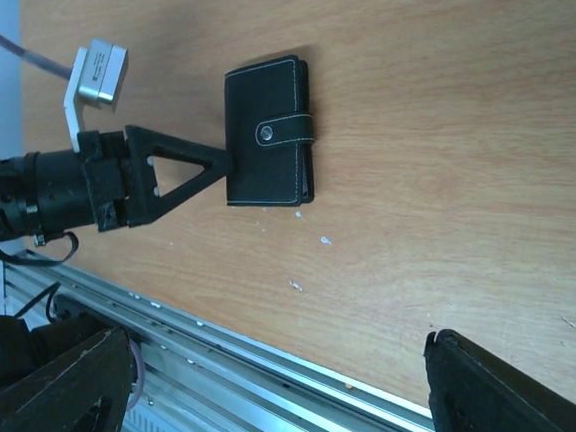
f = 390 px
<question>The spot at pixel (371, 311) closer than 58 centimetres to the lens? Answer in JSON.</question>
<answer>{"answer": true}</answer>
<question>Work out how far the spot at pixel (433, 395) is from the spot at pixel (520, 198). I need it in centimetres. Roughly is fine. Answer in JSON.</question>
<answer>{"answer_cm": 16}</answer>
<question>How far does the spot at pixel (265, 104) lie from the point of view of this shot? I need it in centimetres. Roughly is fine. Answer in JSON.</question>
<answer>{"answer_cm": 28}</answer>
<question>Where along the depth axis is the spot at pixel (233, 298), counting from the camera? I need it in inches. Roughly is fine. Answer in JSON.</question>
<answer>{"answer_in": 14}</answer>
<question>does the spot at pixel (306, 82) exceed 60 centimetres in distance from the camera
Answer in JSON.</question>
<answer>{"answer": false}</answer>
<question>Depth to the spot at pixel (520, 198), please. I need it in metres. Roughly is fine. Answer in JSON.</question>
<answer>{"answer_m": 0.21}</answer>
